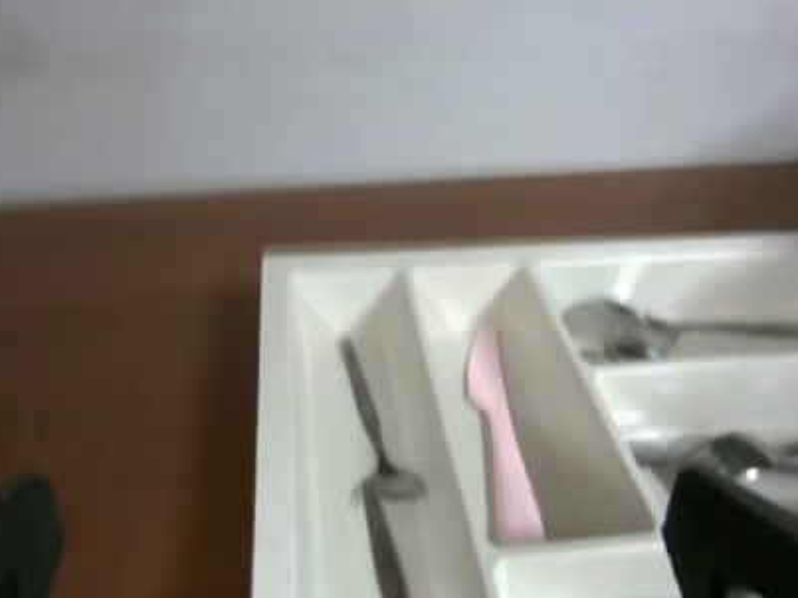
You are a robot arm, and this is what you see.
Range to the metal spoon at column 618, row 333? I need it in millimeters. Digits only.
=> 428
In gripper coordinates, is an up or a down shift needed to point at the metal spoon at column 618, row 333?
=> down
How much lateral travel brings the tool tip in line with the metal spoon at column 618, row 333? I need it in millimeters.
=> right 167
